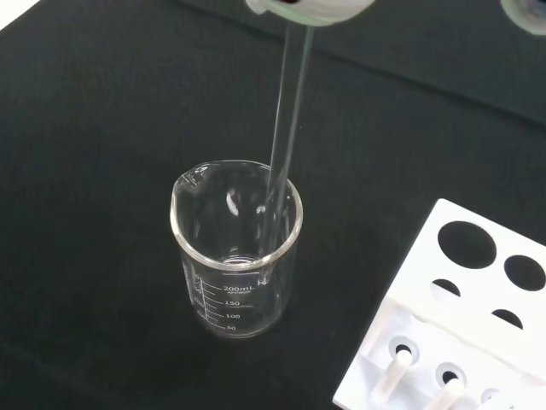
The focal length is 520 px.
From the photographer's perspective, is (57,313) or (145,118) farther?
(145,118)

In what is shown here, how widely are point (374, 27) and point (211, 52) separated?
167mm

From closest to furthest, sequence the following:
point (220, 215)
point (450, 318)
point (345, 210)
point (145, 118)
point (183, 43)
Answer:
point (450, 318), point (220, 215), point (345, 210), point (145, 118), point (183, 43)

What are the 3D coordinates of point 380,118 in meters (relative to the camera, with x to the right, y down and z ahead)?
(0.091, -0.076, 0.452)

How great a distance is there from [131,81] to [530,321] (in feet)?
1.21

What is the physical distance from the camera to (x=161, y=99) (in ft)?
1.49

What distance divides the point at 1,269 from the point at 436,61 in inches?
16.13

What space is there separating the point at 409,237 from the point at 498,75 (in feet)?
0.70

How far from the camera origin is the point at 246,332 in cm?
32.7

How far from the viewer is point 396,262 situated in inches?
14.51

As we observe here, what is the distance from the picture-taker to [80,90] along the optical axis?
0.46 meters

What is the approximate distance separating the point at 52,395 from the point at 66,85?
0.27 metres

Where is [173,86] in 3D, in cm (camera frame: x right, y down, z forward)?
(-9.0, -10.6, 46.5)

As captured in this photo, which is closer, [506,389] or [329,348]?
[506,389]

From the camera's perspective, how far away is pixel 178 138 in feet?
1.40

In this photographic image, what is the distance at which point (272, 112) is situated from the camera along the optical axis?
45.1 centimetres

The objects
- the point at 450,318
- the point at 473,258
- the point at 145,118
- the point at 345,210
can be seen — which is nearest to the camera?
the point at 450,318

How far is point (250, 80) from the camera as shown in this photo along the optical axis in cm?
47.4

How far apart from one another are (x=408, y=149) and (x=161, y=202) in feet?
0.67

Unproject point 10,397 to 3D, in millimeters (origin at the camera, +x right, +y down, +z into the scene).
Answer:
(-153, 111, 304)

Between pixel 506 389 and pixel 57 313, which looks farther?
pixel 57 313

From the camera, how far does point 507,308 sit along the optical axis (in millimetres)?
260

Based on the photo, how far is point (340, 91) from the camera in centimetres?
47.1
